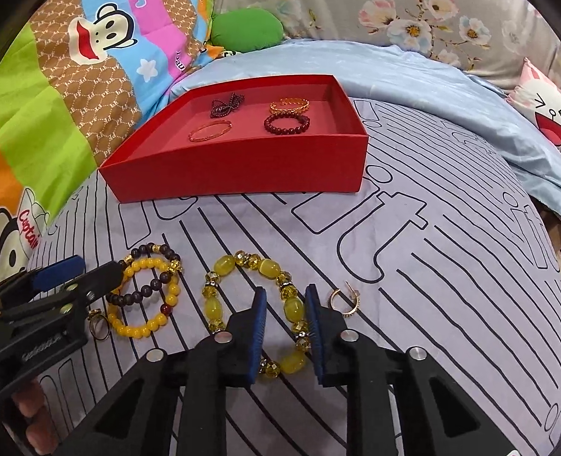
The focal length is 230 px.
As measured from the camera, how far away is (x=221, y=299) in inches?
5.06

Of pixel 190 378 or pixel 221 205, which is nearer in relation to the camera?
pixel 190 378

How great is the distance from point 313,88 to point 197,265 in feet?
1.027

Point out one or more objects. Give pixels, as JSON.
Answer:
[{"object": "bracelet", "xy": [227, 266]}]

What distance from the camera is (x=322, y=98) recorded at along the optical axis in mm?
317

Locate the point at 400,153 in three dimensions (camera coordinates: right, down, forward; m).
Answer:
(0.128, -0.082, 0.211)

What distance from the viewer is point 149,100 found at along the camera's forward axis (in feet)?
1.237

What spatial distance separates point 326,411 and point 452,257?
5.09 inches

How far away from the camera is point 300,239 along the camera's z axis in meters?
0.151

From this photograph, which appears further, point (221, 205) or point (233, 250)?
point (221, 205)

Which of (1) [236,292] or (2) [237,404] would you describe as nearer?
(2) [237,404]

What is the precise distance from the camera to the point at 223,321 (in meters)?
0.119

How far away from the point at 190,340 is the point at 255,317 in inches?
2.26

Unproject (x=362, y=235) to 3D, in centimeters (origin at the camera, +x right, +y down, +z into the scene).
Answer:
(5.6, 0.5, 14.7)

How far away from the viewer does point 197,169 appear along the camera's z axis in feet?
0.537

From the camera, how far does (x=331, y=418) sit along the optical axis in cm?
7.9

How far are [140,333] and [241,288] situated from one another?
75 millimetres

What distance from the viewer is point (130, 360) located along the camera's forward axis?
0.337 ft
